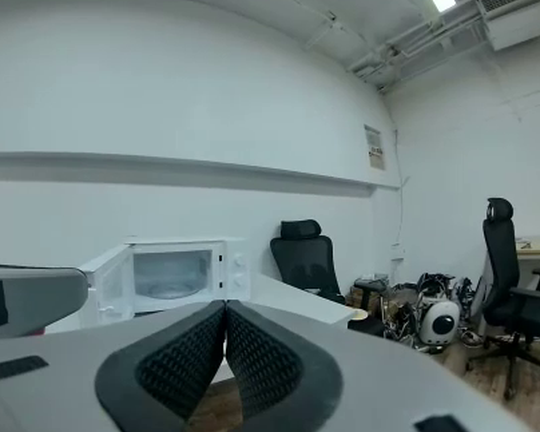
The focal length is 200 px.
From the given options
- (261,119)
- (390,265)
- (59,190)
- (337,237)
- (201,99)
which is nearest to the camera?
(59,190)

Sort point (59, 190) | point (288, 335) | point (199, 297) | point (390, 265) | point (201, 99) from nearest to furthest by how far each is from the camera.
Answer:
point (288, 335) < point (199, 297) < point (59, 190) < point (201, 99) < point (390, 265)

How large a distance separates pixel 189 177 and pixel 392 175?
2.661m

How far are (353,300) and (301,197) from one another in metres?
1.303

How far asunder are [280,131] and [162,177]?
38.77 inches

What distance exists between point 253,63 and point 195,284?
173.2 centimetres

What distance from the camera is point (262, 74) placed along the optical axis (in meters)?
1.502

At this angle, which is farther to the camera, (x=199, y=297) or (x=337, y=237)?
(x=337, y=237)

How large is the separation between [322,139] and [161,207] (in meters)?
1.546

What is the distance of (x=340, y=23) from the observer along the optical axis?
4.914 feet

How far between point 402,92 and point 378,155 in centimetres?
121.5

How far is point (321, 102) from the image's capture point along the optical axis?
189.8 centimetres

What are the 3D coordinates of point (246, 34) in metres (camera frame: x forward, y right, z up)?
(1.433, -0.139, 1.655)

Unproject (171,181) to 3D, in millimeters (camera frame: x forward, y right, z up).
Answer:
(1226, -652, 229)

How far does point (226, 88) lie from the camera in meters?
1.307

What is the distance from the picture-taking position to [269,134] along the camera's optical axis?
4.944 ft

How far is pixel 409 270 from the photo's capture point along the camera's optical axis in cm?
265.3

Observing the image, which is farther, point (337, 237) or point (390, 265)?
point (390, 265)

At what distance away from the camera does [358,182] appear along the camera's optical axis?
224.5 centimetres

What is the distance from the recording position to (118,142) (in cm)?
90.9

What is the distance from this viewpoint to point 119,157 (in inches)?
37.81

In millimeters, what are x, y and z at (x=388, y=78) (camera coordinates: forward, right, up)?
(2467, 1820, 1935)

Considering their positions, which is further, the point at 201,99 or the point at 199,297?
the point at 201,99
